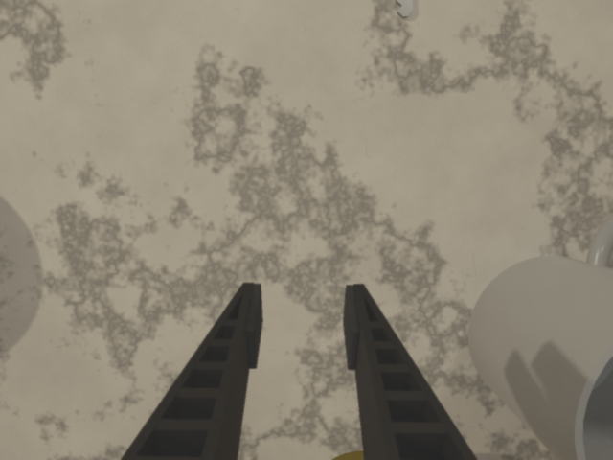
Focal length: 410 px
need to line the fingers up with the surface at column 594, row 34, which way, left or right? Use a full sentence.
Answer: With respect to the fingers, the surface at column 594, row 34 is located on the right.
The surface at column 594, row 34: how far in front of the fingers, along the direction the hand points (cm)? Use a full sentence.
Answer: In the pointing direction, the distance still to close between the jaws and the surface at column 594, row 34 is 16.1 centimetres.
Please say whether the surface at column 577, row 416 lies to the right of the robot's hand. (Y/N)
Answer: Y.
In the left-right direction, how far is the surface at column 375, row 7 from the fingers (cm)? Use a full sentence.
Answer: The horizontal offset in the image from the tool tip to the surface at column 375, row 7 is 3.7 centimetres to the right.
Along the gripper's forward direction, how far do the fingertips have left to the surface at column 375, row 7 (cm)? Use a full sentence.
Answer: The approach depth from the fingertips to the surface at column 375, row 7 is about 16.4 centimetres.
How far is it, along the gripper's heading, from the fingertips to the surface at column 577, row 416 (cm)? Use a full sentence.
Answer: The gripper's remaining advance to be level with the surface at column 577, row 416 is 0.9 centimetres.
